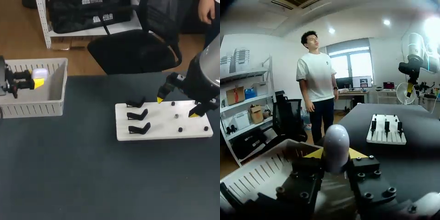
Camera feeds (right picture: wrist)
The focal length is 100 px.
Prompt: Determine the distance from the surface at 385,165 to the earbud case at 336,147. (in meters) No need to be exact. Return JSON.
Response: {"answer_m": 0.21}

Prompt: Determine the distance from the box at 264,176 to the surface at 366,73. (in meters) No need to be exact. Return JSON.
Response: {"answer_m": 3.36}

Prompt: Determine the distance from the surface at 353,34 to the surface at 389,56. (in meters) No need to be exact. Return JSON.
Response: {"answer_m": 1.32}

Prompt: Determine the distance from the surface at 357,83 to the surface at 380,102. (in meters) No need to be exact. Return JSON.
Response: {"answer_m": 0.88}

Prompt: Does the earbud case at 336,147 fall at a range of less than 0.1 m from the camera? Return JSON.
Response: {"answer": true}

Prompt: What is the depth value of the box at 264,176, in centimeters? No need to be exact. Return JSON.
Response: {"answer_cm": 17}

